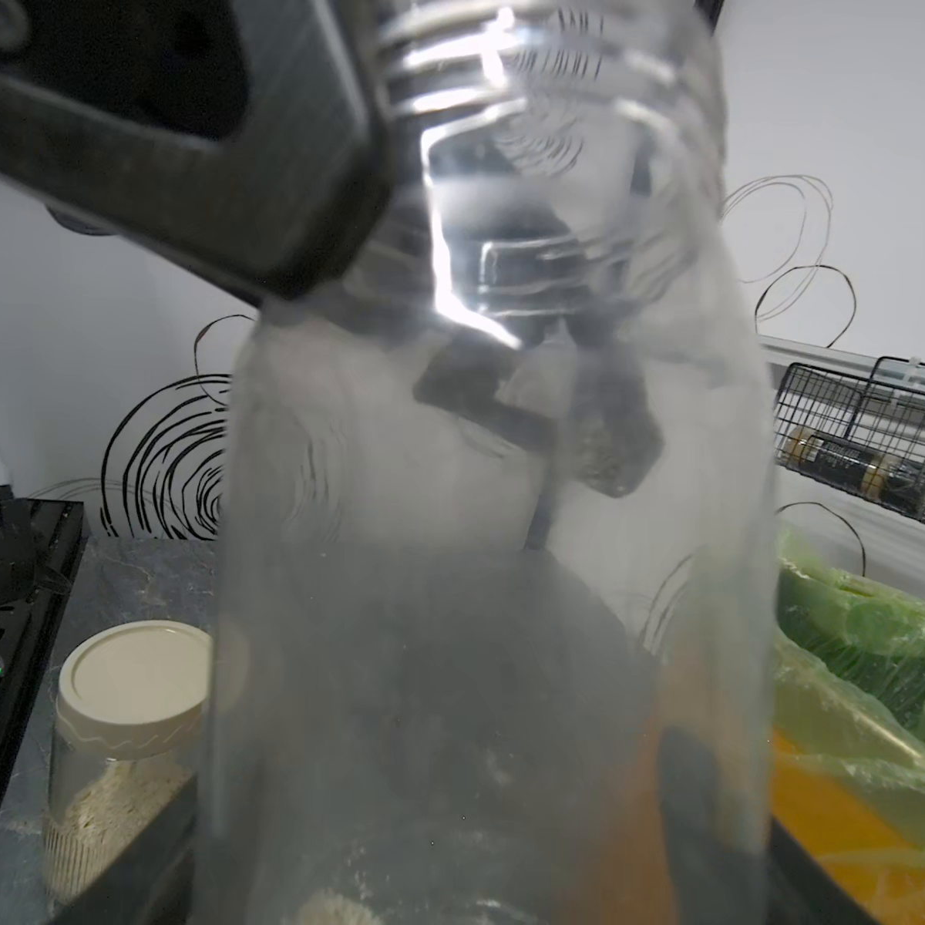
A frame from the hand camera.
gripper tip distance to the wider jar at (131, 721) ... 24.2 cm
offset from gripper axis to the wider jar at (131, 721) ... left: 16.6 cm; down: 13.6 cm
